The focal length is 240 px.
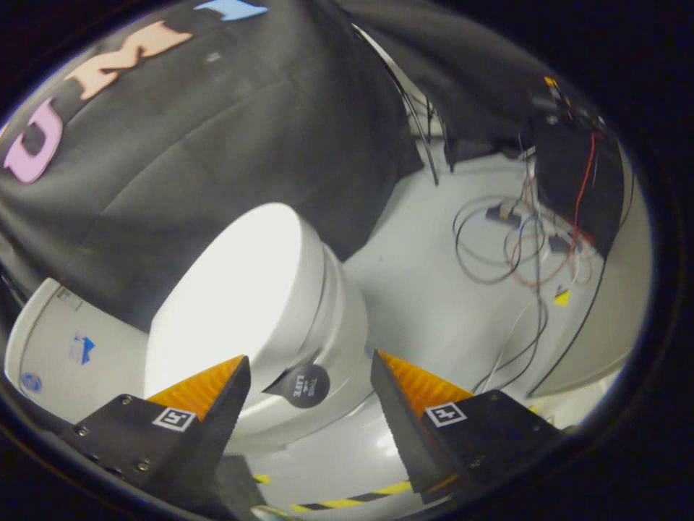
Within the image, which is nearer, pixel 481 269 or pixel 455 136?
pixel 481 269

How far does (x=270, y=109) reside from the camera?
19.67 inches

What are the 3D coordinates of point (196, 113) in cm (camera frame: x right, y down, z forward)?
(-37.1, -45.8, 41.5)

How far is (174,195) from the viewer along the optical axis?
0.511 metres

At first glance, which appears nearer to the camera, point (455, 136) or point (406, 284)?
point (406, 284)

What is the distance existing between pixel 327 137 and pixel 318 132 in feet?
0.115

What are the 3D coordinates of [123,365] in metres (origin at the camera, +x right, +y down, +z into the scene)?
(-0.430, 0.238, 0.259)

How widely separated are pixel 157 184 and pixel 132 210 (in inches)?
4.67

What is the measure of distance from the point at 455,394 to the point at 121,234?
831mm

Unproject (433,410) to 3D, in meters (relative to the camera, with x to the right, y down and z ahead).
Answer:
(0.038, 0.068, 0.074)

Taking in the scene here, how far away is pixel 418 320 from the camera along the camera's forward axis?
0.504m

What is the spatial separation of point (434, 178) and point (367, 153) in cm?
28.1

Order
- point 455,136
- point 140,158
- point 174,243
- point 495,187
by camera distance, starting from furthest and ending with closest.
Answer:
1. point 455,136
2. point 495,187
3. point 174,243
4. point 140,158

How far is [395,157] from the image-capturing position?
83.3 cm

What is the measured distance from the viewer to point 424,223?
71.3cm

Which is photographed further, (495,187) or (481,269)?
(495,187)

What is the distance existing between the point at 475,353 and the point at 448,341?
0.220 feet

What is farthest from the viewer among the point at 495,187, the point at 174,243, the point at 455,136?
the point at 455,136

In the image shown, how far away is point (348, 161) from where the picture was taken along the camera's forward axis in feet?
2.314

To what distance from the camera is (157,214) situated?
0.508 m

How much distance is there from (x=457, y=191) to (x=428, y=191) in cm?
11.6

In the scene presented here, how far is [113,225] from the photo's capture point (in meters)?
0.436

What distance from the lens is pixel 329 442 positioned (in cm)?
34.3
